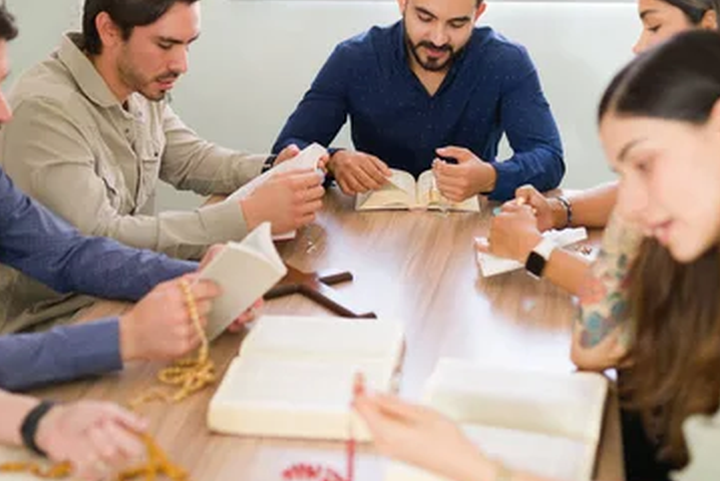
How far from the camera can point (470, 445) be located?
1129 millimetres

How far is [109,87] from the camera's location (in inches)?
90.8

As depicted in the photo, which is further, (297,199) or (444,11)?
(444,11)

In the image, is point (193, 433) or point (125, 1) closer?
point (193, 433)

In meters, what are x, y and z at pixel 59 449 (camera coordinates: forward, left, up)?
(1.20, 0.35, -0.24)

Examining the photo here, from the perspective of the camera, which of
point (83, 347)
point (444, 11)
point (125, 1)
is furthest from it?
point (444, 11)

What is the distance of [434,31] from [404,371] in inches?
53.7

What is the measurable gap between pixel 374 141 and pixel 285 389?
5.21 ft

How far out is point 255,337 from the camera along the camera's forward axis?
1.53 m

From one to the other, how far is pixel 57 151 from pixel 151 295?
708 mm

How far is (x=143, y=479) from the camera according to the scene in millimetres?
1223

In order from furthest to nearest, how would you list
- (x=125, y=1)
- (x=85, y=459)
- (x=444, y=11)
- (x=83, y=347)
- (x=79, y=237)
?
(x=444, y=11) > (x=125, y=1) > (x=79, y=237) > (x=83, y=347) > (x=85, y=459)

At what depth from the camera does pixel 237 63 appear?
148 inches

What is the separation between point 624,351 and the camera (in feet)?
4.86

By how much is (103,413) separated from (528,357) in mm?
670

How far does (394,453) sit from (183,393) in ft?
1.30

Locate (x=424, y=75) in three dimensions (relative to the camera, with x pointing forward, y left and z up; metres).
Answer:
(2.82, -0.17, 0.45)

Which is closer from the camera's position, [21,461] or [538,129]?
[21,461]

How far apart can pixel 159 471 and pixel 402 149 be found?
174 centimetres

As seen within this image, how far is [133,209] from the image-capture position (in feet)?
7.87

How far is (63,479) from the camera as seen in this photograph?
1.17 m

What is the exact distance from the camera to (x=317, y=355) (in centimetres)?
150

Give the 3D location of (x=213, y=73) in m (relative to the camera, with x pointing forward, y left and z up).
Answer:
(3.78, 0.54, 0.61)
